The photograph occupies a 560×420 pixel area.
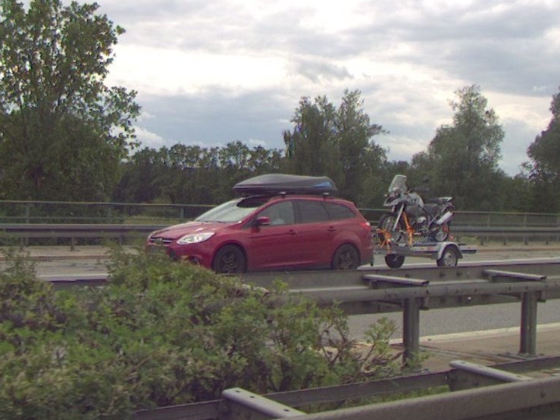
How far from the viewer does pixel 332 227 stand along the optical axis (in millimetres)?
13749

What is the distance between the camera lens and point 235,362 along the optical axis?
338 cm

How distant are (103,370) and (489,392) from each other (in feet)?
5.06

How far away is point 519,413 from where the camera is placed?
341 cm

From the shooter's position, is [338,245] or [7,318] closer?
[7,318]

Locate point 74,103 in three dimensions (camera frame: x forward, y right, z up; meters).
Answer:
(33.87, -9.62, 4.81)

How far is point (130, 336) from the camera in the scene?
3.12 m

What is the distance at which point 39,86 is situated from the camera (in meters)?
32.1

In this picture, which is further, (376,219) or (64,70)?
(64,70)

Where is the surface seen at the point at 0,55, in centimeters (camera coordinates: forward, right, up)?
(3480, -1363, 730)

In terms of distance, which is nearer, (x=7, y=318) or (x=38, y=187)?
(x=7, y=318)

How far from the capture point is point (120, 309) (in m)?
3.53

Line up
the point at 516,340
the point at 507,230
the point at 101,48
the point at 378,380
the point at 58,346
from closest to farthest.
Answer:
the point at 58,346, the point at 378,380, the point at 516,340, the point at 507,230, the point at 101,48

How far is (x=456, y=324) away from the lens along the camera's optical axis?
8279 millimetres

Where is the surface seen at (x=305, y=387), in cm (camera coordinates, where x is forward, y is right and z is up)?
(332, 10, -74)

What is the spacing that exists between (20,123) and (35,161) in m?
4.40

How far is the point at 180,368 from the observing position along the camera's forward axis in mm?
2951

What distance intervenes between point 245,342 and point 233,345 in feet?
0.22

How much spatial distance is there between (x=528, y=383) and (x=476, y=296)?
305cm

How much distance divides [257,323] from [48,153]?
102 feet

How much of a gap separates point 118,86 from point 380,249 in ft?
93.6

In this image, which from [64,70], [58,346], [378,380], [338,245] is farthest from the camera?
[64,70]

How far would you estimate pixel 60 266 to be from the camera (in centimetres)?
1374
